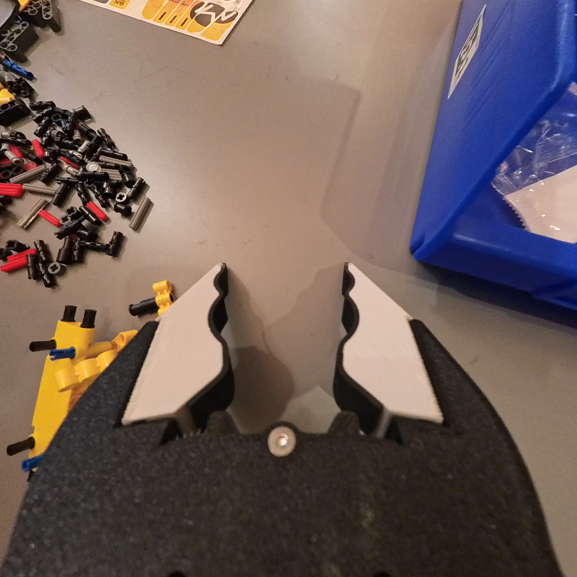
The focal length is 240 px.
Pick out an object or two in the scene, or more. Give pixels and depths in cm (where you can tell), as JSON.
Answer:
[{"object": "clear bag", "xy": [546, 187]}, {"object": "sticker sheet", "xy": [193, 15], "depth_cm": 21.1}, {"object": "grey table", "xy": [281, 140], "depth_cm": 17.9}, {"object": "black pin", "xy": [143, 306], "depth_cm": 14.0}, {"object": "blue bin", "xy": [487, 156], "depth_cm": 8.2}]

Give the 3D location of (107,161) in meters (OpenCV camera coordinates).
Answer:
(-0.126, -0.089, 0.169)

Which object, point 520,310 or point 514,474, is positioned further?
point 520,310

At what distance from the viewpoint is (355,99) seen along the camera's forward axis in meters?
0.189

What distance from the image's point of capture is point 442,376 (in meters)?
0.071

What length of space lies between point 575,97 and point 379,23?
0.163 meters

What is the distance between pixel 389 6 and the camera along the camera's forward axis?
0.215 metres

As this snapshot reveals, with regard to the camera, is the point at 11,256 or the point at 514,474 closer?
the point at 514,474

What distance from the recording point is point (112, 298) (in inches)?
5.85

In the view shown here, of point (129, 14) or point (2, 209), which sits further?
point (129, 14)

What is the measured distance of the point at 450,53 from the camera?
0.661 ft

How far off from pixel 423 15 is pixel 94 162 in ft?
0.977

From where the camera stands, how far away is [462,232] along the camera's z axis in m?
0.102

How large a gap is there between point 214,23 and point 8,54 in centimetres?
16.5

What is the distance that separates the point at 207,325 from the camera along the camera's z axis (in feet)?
0.290

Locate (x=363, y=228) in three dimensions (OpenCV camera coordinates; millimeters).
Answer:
(50, -40, 161)

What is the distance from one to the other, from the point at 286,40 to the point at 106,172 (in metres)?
0.184

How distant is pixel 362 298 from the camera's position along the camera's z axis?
10.4cm
